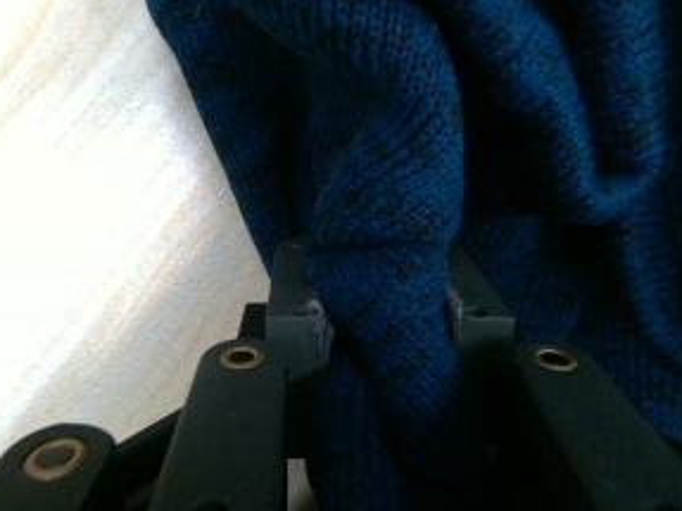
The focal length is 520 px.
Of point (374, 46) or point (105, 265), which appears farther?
point (105, 265)

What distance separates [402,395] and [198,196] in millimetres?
67

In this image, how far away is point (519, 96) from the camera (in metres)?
0.085

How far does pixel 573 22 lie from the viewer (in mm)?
87

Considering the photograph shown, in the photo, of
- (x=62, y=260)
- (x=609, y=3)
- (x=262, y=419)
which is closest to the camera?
(x=262, y=419)

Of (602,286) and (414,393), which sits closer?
(414,393)

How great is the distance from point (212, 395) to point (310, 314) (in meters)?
0.020

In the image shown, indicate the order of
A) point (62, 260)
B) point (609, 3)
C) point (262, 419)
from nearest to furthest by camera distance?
1. point (262, 419)
2. point (609, 3)
3. point (62, 260)

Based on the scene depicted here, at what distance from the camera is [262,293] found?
0.112 metres

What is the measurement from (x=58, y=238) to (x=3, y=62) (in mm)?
42

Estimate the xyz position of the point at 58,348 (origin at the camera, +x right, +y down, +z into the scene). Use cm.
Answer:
(-6.0, 2.0, 10.7)

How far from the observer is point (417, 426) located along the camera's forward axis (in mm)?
74

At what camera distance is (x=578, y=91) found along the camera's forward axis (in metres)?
0.092

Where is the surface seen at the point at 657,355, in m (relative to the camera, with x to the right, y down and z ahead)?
(0.068, 0.022, 0.114)

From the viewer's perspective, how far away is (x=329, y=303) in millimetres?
83

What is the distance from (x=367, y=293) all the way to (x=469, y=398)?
0.070 feet

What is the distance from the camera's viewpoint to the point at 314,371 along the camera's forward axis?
80 mm

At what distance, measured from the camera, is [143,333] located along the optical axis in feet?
0.363

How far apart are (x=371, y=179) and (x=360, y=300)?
1.9 centimetres

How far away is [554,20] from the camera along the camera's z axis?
0.088 m

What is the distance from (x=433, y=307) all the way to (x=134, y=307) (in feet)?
0.220

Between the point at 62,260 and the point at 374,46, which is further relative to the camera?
the point at 62,260

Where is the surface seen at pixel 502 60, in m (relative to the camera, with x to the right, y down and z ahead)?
(0.025, -0.031, 0.081)
